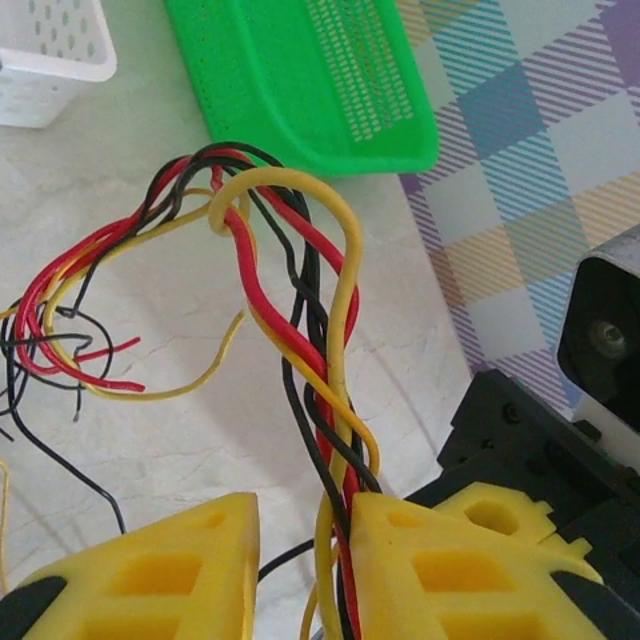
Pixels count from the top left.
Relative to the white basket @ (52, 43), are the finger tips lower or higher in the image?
lower
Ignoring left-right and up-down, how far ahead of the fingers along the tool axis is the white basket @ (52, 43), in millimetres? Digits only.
295
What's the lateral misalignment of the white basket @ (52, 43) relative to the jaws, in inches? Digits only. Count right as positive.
-6.0
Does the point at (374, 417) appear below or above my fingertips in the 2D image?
above
